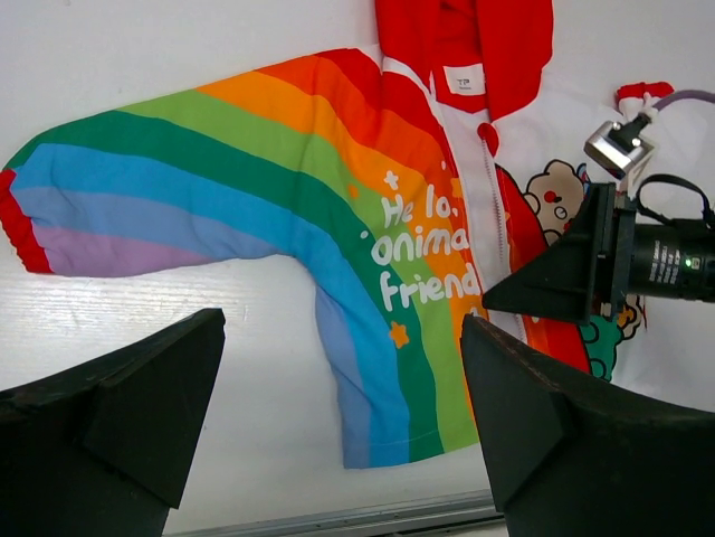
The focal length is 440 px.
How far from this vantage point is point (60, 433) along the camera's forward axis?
70 mm

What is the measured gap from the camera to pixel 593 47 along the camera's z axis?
20.56 inches

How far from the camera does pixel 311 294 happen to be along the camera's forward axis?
0.373 metres

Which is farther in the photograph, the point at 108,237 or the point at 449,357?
the point at 449,357

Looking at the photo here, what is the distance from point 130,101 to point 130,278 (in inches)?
5.63

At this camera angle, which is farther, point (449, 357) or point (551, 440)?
point (449, 357)

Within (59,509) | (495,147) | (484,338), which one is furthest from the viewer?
(495,147)

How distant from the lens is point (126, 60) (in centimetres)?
35.3

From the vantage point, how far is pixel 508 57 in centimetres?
44.9

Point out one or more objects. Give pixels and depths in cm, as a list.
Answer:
- white neck label [464, 78]: 45.2 cm

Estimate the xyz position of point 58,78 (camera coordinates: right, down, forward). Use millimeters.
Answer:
(-231, -150, 335)

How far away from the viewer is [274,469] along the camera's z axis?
0.344 m

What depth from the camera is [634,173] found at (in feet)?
1.102

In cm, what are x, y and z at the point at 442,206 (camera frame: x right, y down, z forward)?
(7.9, -6.2, 40.8)

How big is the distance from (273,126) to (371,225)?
0.118 metres

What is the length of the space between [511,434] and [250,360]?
279 millimetres

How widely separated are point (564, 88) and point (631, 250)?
25.7 cm

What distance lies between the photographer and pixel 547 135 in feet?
1.477
